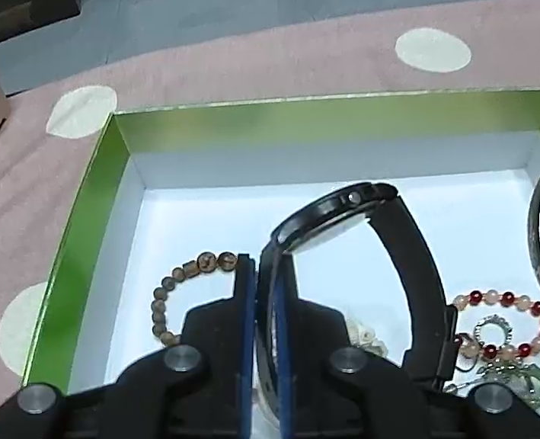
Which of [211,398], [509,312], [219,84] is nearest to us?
[211,398]

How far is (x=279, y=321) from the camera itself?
100mm

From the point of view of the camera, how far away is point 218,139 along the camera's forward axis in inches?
10.98

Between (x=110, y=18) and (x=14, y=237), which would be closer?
(x=14, y=237)

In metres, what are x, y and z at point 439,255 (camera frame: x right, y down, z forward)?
(0.101, 0.024, 0.268)

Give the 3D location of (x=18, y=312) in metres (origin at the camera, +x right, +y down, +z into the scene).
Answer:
(-0.162, 0.066, 0.271)

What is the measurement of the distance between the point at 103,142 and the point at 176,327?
0.113 m

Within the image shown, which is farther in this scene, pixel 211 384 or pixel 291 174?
pixel 291 174

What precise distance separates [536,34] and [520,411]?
0.459 meters

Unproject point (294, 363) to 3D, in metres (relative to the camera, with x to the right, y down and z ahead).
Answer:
(0.005, 0.028, 0.087)

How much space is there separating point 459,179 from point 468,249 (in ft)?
0.179

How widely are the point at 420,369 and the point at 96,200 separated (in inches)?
7.54

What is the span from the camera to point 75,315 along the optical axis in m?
0.215

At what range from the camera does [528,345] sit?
0.218m

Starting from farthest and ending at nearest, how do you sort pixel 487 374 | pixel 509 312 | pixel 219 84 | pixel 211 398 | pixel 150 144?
pixel 219 84, pixel 150 144, pixel 509 312, pixel 487 374, pixel 211 398

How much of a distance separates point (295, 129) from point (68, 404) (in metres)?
0.219

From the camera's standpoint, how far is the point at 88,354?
22.5cm

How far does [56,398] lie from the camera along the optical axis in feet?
0.235

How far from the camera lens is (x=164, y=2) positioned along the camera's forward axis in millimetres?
1422

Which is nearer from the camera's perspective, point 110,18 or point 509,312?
point 509,312

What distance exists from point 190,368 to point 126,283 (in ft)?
0.687

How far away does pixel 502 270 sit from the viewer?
25.6 centimetres

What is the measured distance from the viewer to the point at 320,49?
1.320 feet
